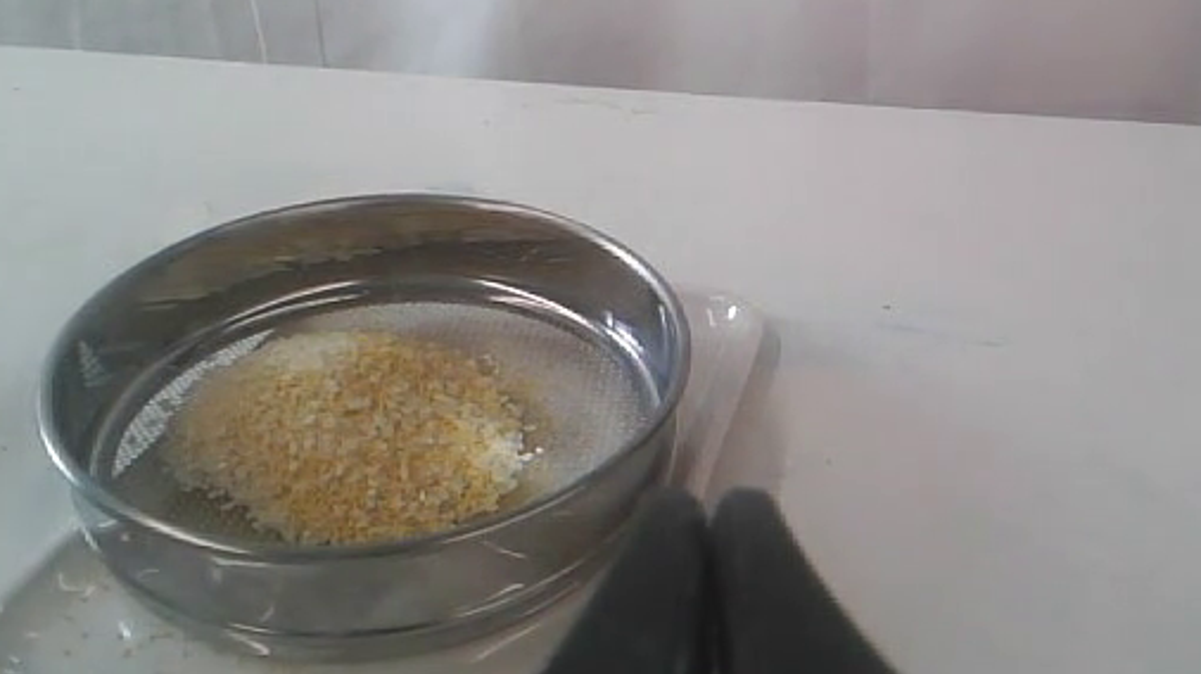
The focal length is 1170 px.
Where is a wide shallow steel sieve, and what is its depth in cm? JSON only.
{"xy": [518, 288], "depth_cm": 46.8}
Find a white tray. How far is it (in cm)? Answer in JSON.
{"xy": [65, 651], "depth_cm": 33.7}
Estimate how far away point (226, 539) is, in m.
0.303
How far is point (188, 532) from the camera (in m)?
0.304
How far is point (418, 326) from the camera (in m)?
0.466
